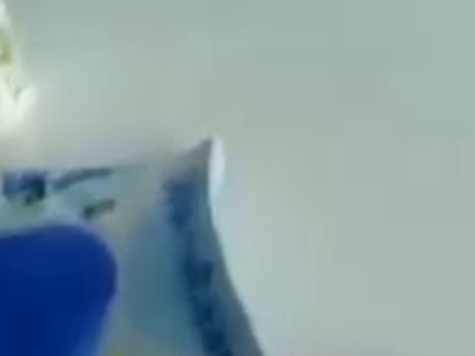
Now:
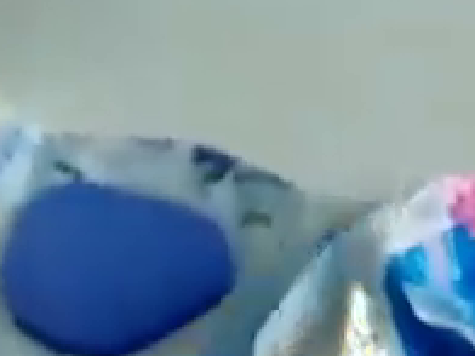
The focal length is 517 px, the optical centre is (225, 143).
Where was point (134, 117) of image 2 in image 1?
[167, 139]
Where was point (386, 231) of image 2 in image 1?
out of view
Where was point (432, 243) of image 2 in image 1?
out of view
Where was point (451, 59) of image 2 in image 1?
out of view
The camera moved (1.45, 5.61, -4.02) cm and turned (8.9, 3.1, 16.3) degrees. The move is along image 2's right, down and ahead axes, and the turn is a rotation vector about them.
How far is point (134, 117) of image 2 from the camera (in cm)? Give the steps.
Match in image 1: (167, 139)
Lens distortion: small
With the camera's turn undone = (167, 139) rotated by (-8.9, -3.1, -16.3) degrees = (151, 240)
Parallax in y = 240 - 117 = 123 px
Pixels from centre = 240 - 143 = 97 px
Depth = (focal length × move down - pixels from centre × move ahead) / parallax = (517 × 5.61 - 97 × (-4.02)) / 123 = (2900.37 - (-389.94)) / 123 = 3290.31 / 123 = 26.8 cm
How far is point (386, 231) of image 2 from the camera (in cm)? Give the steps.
Match in image 1: out of view, so can't triangulate
Depth by eye ≈ 13.3 cm
